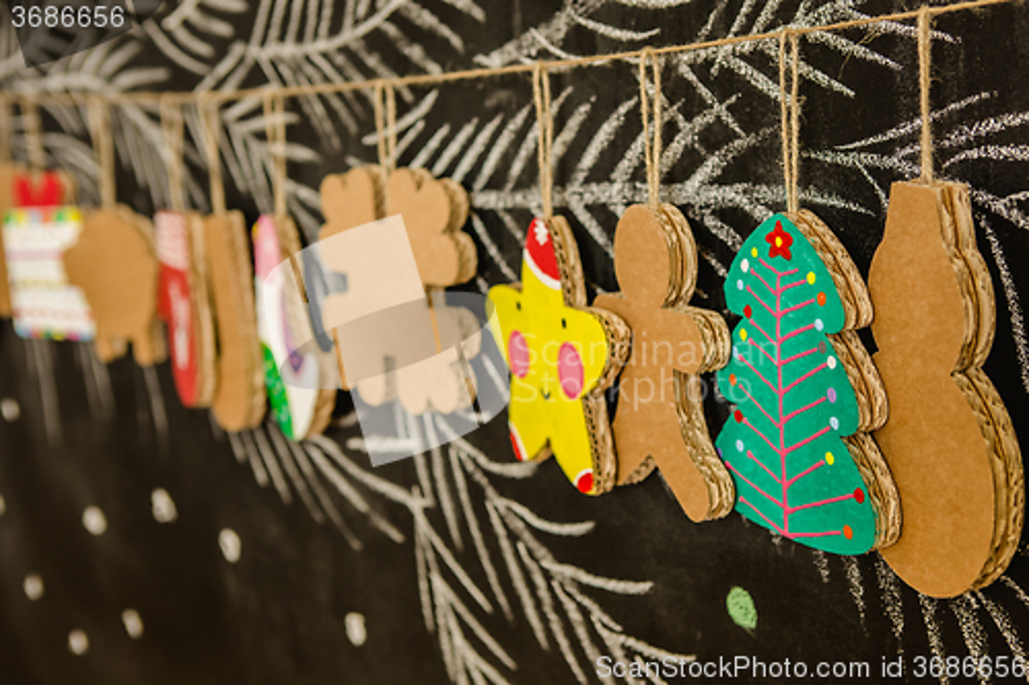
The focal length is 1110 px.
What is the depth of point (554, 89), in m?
0.588
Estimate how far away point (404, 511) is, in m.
0.721
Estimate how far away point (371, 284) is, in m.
0.648
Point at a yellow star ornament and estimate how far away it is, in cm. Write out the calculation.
Pixel: (558, 358)
Endpoints: (538, 219), (579, 490)
Apparent span = √((579 - 538)² + (490 - 219)²) = 274 px
Real span ≈ 14.0 cm
Distance from the camera = focal length × real span / apparent span = 1110 × 14.0 / 274 = 56.7 cm
